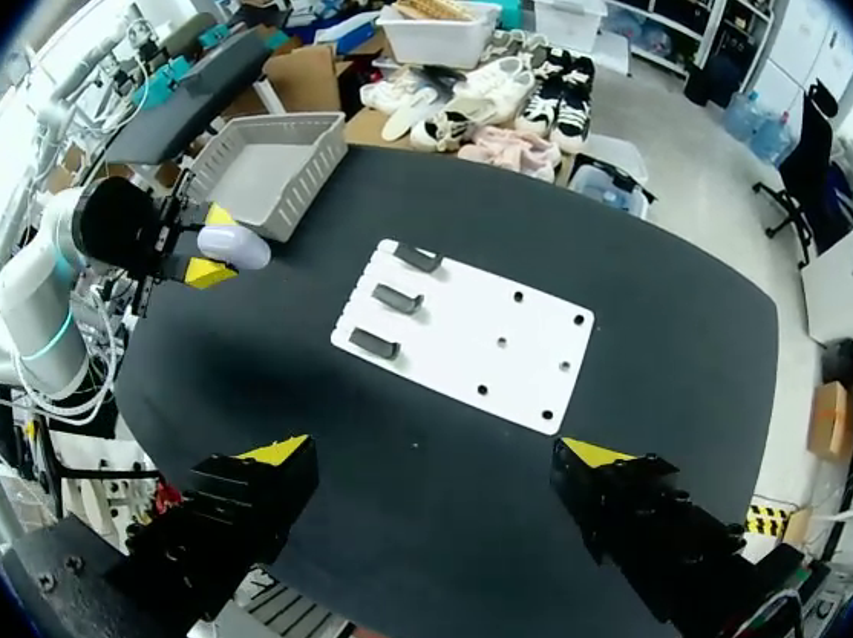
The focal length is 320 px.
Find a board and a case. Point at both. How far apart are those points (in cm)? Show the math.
Board: at (467, 341), depth ≈ 37.9 cm
Case: at (232, 244), depth ≈ 17.6 cm
Difference across the image ≈ 18.6 cm
Depth difference = 37.9 − 17.6 = 20.3 cm
Total distance = √(difference across the image² + depth difference²) = √(18.6² + 20.3²) = 27.5 cm
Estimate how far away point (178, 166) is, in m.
0.86
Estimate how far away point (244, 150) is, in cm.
57.6
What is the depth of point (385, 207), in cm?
46.3
